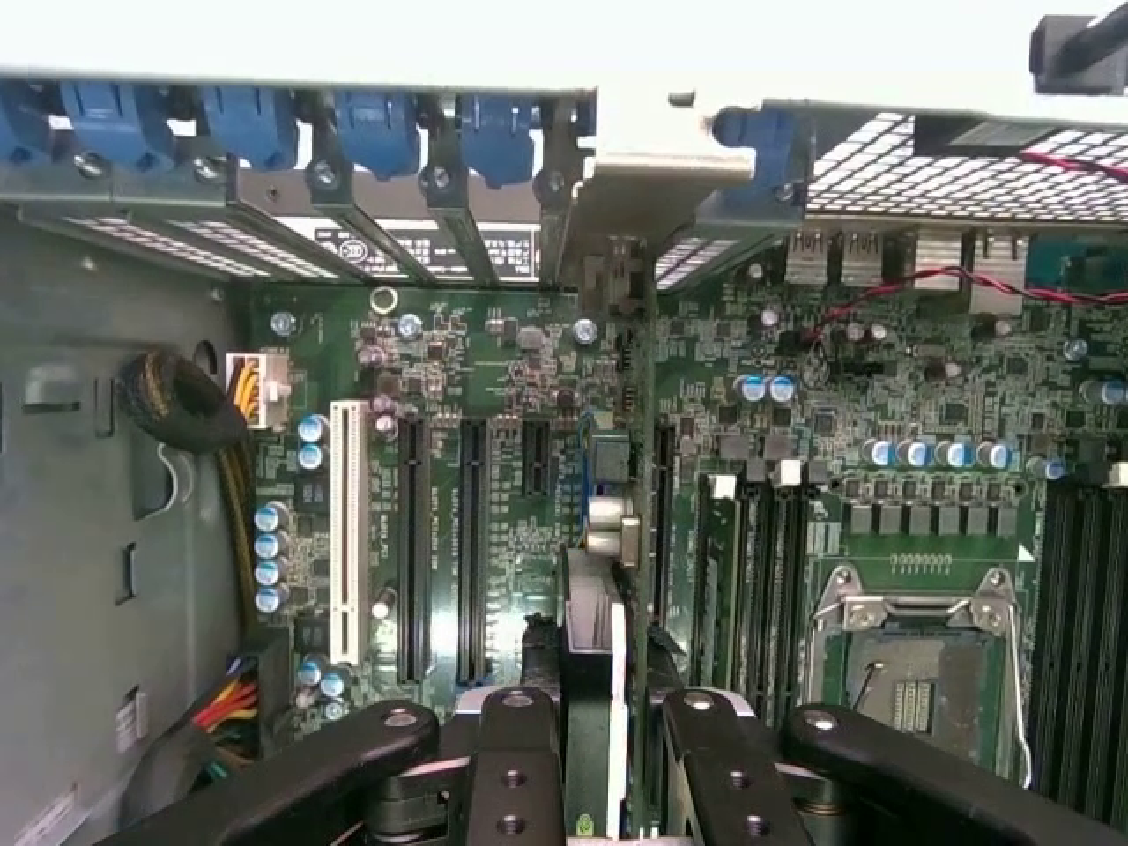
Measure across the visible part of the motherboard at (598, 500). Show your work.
Real span ≈ 27.4 cm
Endpoints: (258, 477), (1046, 531)
Apparent span = sqrt((1046 - 258)^2 + (531 - 477)^2) = 790 px
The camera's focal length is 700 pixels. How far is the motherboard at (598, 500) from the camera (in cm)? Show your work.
Depth = focal length * real span / apparent span = 700 * 27.4 / 790 = 24.3 cm
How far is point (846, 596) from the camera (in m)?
0.239
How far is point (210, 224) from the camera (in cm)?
13.9
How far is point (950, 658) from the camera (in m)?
0.243
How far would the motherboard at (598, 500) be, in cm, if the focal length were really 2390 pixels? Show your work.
Depth = focal length * real span / apparent span = 2390 * 27.4 / 790 = 82.9 cm
